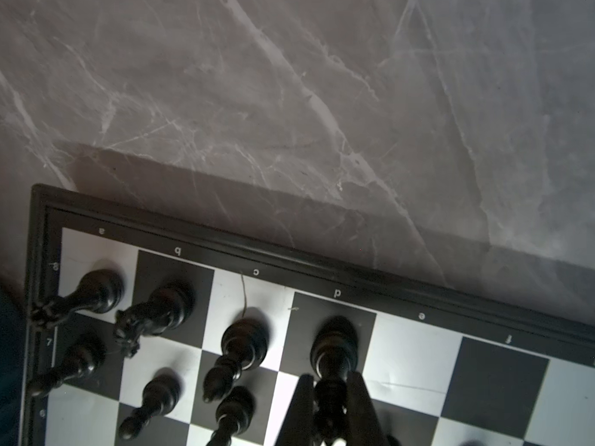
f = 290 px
1. Now determine: point 311,111 or point 9,395, which is farther from the camera? Tell me briefly.
Point 9,395, by depth.
2. What is the direct line distance between point 311,111 and point 374,159? Give it in m. Tell me briefly.
About 0.036 meters.
3. Distance of point 195,200 from the lens? Give it in m. Tell me briefly.
Somewhere near 0.150 meters.
4. Point 45,314 vs point 120,37: is the first one nearer the camera? Write 1 for yes and 0 for no.
1
5. What is the distance between the camera and point 356,258? Give it in m. Answer in a sentence.
The depth is 0.137 meters.
6. Range to point 374,159? Give it in m. Tell me briefly.
About 0.130 meters.
